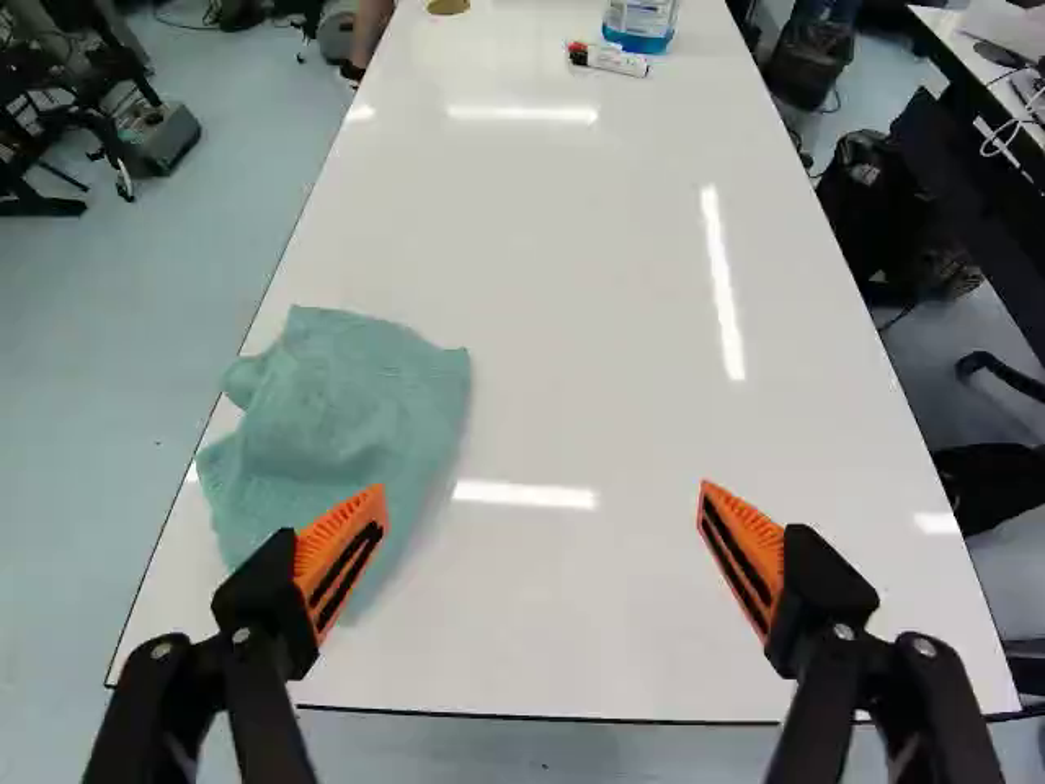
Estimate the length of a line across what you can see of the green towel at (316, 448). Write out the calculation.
Actual size: about 12.7 cm
Endpoints: (242, 420), (429, 491)
Size in the image = sqrt((429 - 242)^2 + (491 - 420)^2) = 200 px
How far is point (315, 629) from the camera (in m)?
0.124
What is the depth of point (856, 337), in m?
0.362
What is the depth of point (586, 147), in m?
0.496
